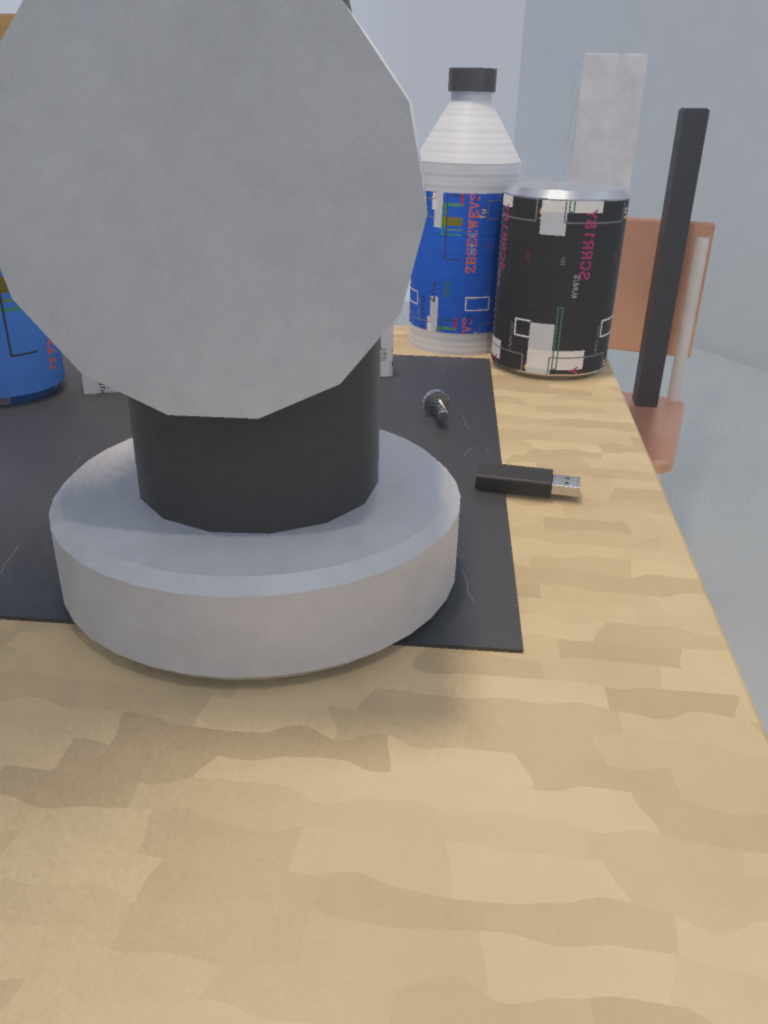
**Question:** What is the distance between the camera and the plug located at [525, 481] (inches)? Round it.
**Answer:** 14

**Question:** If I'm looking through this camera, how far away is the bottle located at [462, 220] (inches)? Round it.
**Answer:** 20

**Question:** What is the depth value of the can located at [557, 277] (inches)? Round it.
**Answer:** 19

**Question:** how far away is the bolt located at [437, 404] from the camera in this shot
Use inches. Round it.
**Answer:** 17

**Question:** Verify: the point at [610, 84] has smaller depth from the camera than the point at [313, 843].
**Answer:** No

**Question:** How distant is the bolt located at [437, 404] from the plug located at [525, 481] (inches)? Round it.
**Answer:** 4

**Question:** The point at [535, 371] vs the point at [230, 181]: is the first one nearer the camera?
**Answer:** No

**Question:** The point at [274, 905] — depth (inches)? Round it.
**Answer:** 7

